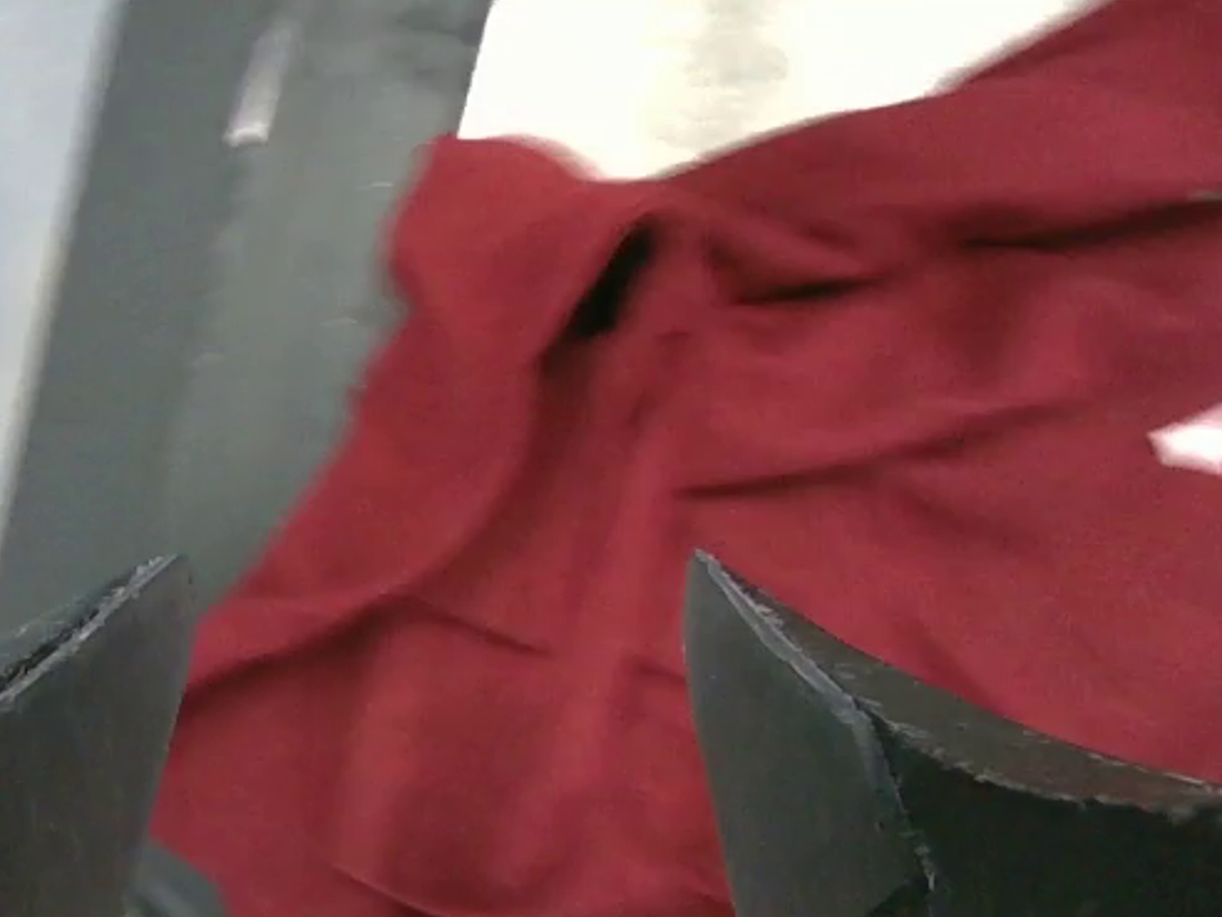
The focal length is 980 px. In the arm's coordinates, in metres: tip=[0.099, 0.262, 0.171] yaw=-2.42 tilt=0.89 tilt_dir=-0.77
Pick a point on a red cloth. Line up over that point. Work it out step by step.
Red cloth: pixel (902, 346)
Going straight down, the gripper lands at: (498, 528)
Gap right in the image: about 0.118 m
Gap up in the image: about 0.054 m
Image right, in the arm's axes = (cos(yaw), sin(yaw)) = (cos(-2.42), sin(-2.42)) = (-0.751, -0.661)
Image up, in the arm's axes = (-sin(yaw), cos(yaw)) = (0.661, -0.751)
Move = gap right * image right + gap up * image up = 0.118 * (-0.751, -0.661) + 0.054 * (0.661, -0.751) = (-0.053, -0.119) m
Goal = tip + move = (0.099, 0.262) + (-0.053, -0.119) = (0.046, 0.143) m
Distance to move = sqrt((-0.053)^2 + (-0.119)^2) = 0.130 m
Lined up before the move (within 0.02 m)? 0.130 >= 0.02, so no
